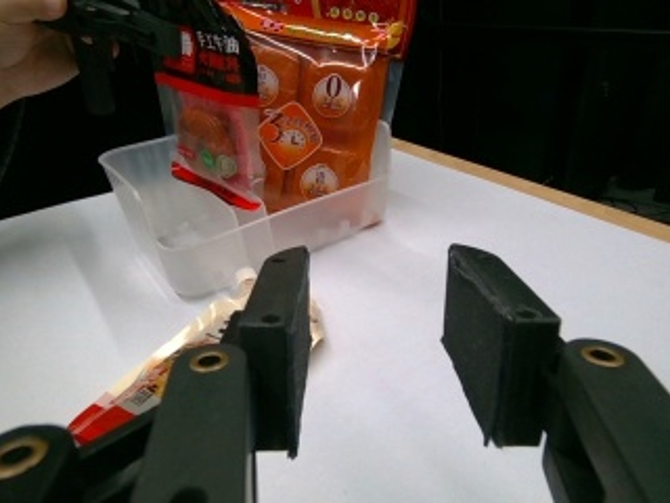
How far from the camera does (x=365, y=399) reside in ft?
0.859

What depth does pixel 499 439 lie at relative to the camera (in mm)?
78

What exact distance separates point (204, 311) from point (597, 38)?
3.671ft

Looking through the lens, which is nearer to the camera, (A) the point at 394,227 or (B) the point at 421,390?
(B) the point at 421,390

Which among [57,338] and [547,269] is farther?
[547,269]

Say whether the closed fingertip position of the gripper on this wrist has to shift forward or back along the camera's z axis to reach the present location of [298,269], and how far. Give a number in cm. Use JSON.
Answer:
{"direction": "back", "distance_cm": 1.8}

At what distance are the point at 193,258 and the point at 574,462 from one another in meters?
0.301

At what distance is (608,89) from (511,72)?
30.7 cm

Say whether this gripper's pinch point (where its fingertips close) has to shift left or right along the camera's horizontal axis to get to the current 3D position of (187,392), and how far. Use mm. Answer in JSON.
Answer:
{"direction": "left", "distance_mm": 30}

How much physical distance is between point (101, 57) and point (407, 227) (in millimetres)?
308

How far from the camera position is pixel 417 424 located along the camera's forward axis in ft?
0.803

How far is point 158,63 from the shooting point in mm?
355

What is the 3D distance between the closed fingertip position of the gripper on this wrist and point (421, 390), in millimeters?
174

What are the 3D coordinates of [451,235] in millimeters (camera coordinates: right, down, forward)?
(107, -14, 418)

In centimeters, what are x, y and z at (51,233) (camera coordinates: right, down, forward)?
(-29.3, -1.8, 47.1)

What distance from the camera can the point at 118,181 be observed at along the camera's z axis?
1.122 feet

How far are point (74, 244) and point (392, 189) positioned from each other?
1.095 feet

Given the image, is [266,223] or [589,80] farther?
[589,80]

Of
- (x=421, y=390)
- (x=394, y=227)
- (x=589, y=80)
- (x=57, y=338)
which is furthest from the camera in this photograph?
(x=589, y=80)

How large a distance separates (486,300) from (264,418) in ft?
0.140

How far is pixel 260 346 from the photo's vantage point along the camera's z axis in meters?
0.072

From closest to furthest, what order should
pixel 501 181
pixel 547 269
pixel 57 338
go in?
pixel 57 338, pixel 547 269, pixel 501 181

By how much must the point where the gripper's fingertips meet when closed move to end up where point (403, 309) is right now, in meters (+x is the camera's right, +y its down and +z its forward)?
(0.039, 0.035, 0.218)

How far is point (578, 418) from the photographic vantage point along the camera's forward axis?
60 millimetres

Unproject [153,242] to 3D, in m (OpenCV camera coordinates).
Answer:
(-0.132, -0.007, 0.333)

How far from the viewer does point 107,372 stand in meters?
0.294

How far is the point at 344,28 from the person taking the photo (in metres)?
0.403
